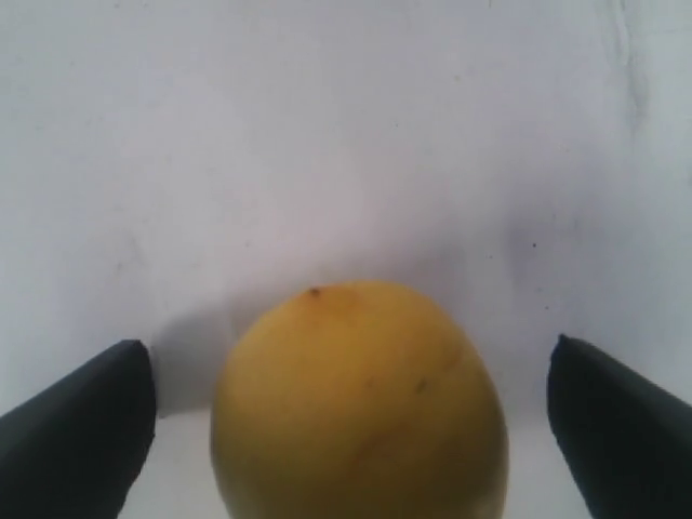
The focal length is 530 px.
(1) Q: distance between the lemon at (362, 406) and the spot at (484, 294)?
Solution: Just about 7.6 cm.
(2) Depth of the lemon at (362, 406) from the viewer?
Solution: The camera is 8.1 cm from the lemon at (362, 406).
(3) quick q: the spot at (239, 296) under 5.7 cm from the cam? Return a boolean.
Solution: False
